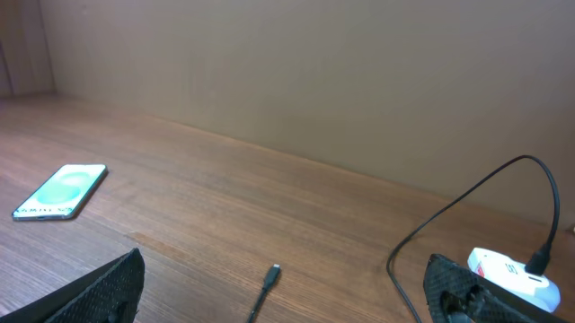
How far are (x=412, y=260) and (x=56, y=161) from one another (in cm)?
60.0

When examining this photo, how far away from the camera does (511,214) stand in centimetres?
54.2

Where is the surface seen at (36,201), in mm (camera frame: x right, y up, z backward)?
(-336, -55, -390)

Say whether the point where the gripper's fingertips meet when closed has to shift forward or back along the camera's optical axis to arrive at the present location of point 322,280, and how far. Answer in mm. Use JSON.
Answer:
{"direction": "forward", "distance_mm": 245}

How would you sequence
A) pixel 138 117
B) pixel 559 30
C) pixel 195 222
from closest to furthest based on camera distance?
pixel 195 222, pixel 559 30, pixel 138 117

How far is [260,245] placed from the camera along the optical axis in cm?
38.0

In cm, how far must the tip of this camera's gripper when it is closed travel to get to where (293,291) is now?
25.1

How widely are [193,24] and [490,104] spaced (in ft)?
2.030

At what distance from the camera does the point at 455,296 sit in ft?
0.257

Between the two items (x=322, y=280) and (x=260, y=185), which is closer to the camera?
(x=322, y=280)

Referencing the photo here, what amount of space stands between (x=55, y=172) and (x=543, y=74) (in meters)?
0.805

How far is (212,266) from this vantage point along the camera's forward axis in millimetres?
336

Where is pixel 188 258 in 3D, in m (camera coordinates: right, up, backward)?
(-0.114, -0.116, -0.343)

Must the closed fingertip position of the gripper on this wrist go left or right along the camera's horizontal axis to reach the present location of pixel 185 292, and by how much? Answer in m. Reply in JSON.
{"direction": "left", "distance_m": 0.103}

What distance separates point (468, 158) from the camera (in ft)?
1.784

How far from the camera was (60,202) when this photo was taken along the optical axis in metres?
0.394

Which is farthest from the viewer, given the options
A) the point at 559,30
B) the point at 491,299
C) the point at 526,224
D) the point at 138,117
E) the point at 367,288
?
the point at 138,117

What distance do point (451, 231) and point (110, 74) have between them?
2.934ft

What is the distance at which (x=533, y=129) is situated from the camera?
49.1 cm

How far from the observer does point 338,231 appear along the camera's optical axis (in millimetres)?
430

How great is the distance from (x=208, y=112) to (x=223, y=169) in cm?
21.8

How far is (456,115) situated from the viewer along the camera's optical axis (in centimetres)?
52.5

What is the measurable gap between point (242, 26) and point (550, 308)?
2.119 feet

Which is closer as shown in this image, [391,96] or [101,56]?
[391,96]

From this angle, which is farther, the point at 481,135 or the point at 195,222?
the point at 481,135

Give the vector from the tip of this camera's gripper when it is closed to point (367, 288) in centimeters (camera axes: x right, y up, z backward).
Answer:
(9.7, -11.4, -24.2)

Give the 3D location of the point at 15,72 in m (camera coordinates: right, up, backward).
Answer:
(-0.738, 0.243, -0.793)
